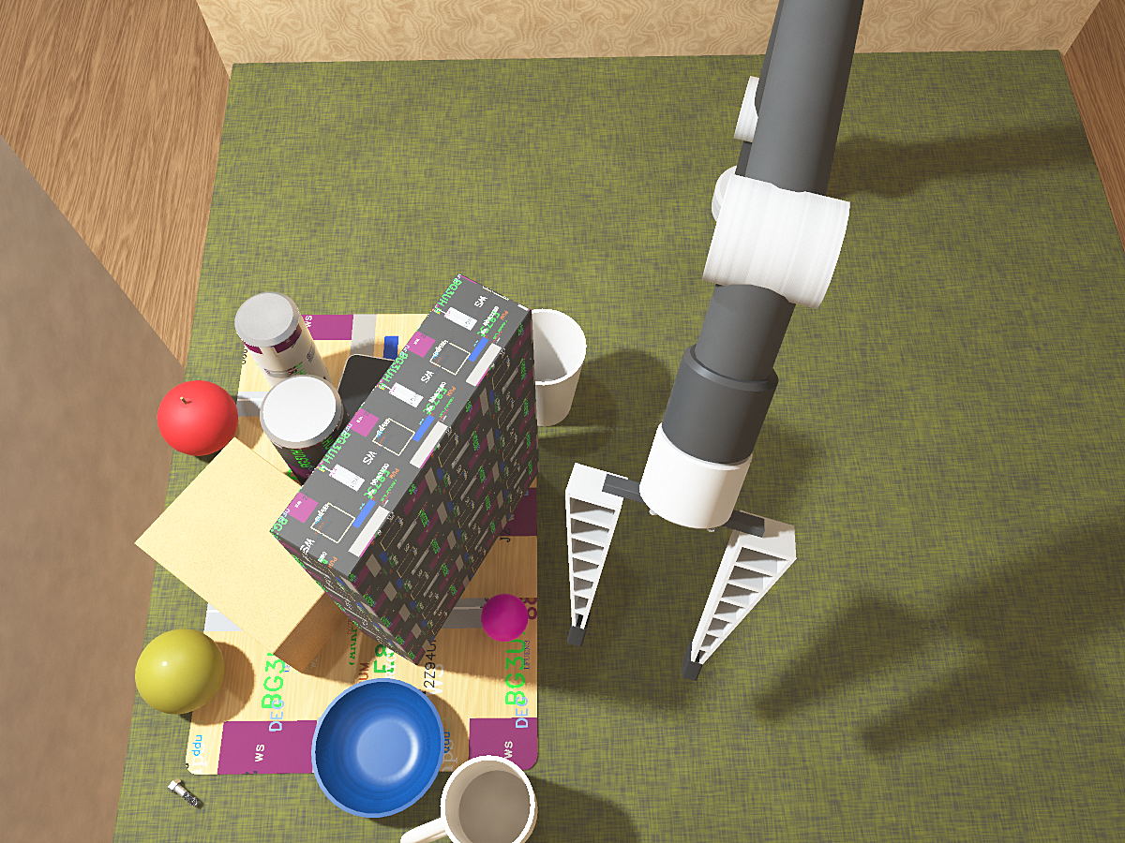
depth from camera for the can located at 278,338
77 cm

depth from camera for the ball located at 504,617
77 cm

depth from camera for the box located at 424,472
56 cm

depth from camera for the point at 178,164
218 cm

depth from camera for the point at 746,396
50 cm

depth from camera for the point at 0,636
117 cm

